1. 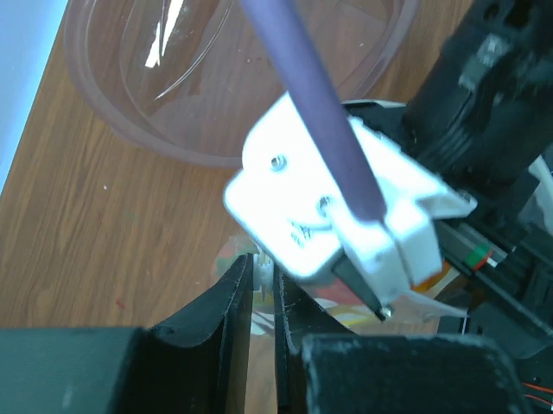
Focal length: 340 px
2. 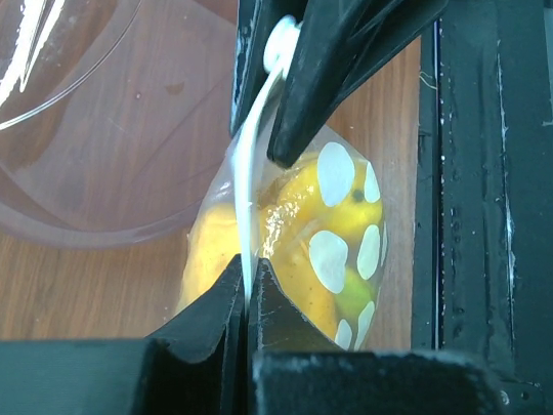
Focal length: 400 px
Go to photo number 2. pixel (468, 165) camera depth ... 16 inches
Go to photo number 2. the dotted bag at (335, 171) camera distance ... 7 inches
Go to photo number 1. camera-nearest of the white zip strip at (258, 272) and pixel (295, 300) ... pixel (295, 300)
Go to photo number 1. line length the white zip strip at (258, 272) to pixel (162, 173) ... 16 inches
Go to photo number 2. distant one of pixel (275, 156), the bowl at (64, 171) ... the bowl at (64, 171)
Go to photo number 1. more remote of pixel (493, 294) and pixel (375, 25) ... pixel (375, 25)
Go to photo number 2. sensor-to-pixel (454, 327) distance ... 15 inches
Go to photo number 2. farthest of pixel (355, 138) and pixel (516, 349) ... pixel (355, 138)
